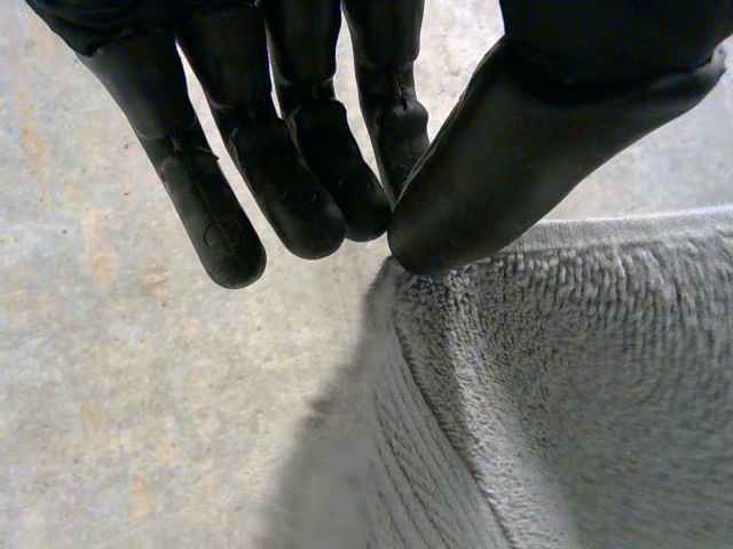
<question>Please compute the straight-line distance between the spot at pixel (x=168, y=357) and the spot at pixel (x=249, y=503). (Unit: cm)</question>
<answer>I get 21.6 cm.</answer>
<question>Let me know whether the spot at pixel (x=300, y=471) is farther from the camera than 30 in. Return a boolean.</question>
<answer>False</answer>
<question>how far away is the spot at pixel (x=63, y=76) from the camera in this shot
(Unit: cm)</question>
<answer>Estimated at 54.7 cm.</answer>
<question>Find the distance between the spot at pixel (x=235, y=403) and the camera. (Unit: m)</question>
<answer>The depth is 0.586 m.</answer>
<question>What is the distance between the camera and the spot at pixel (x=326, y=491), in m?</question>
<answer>Roughly 0.621 m.</answer>
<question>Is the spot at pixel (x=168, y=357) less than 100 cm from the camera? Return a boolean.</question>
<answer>True</answer>
